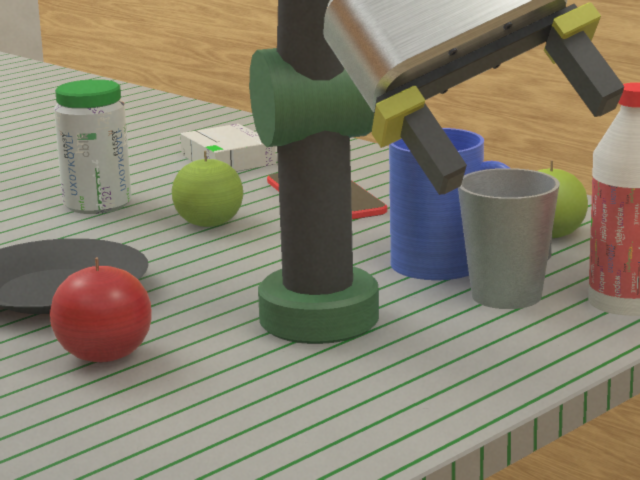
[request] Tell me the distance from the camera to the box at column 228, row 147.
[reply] 1.62 m
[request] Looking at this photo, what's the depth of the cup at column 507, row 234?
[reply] 1.20 m
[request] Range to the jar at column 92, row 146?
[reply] 1.47 m
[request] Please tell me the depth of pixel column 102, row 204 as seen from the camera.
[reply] 1.49 m
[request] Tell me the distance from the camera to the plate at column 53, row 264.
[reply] 1.35 m
